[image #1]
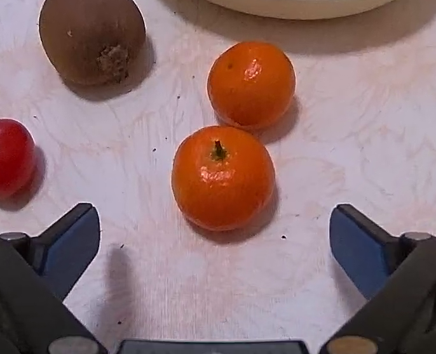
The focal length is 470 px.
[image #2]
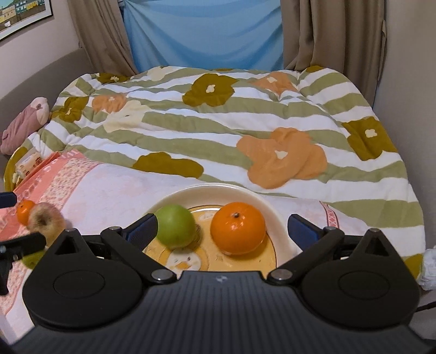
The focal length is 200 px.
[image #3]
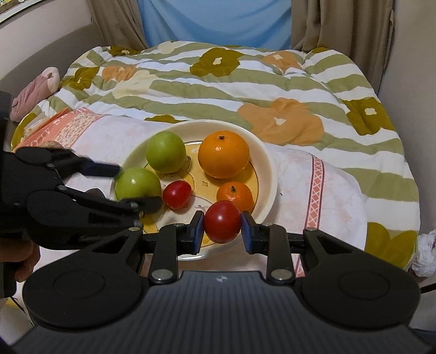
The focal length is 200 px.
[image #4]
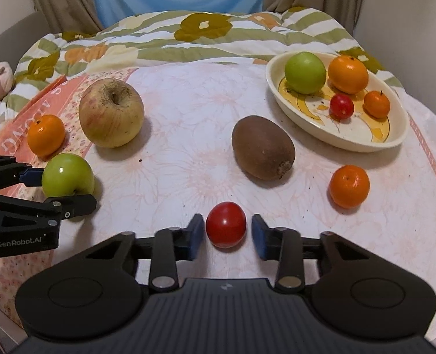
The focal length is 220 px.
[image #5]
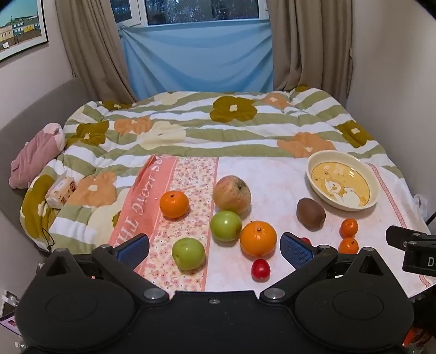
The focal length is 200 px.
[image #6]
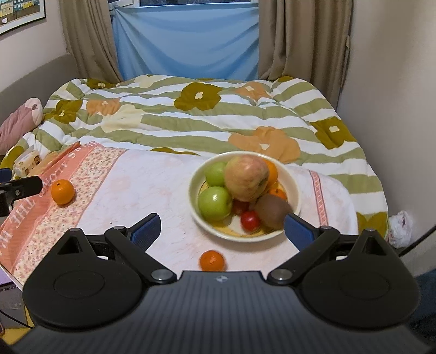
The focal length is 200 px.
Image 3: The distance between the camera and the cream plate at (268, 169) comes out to 9.1 inches.
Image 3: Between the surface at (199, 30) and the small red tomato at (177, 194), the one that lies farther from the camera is the surface at (199, 30).
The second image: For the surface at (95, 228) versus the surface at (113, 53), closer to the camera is the surface at (95, 228).
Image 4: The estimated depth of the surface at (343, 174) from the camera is 6.2 inches.
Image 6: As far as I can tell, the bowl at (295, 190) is 13.6 inches from the camera.
